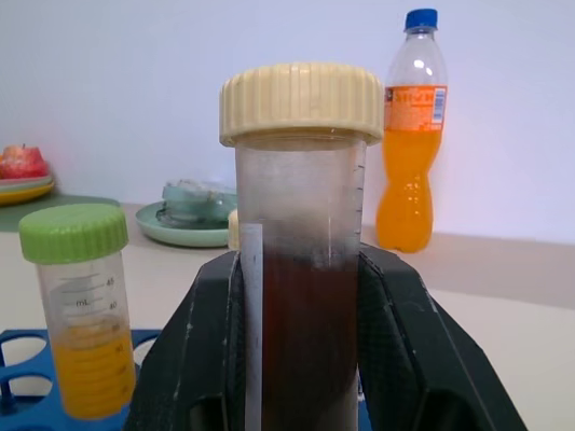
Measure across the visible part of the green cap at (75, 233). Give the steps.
Real size ≈ 3.3 cm
Edge pixels: (20, 241), (125, 226)
Size in pixels = √((125 − 20)² + (241 − 226)²) = 106 px
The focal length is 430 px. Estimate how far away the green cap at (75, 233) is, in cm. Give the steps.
Distance from the camera = focal length × real size / size in pixels = 430 × 3.3 / 106 = 13.4 cm
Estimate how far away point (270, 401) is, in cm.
8.3
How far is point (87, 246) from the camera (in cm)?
13.1
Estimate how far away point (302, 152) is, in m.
0.08
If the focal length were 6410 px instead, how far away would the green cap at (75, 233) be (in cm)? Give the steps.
Distance from the camera = focal length × real size / size in pixels = 6410 × 3.3 / 106 = 199.6 cm
